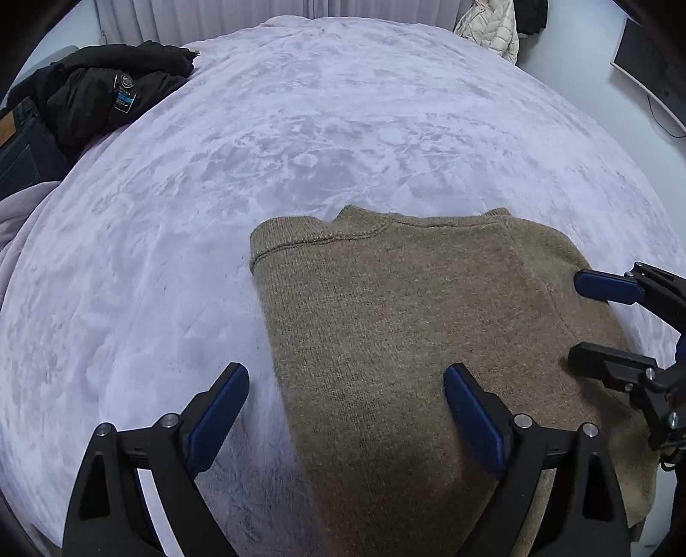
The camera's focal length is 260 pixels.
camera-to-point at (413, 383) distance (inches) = 4.1
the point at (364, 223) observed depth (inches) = 6.1
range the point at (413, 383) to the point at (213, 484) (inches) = 4.6
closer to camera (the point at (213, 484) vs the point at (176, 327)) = point at (213, 484)
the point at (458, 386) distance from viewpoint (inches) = 3.7
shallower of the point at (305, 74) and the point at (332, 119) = point at (332, 119)
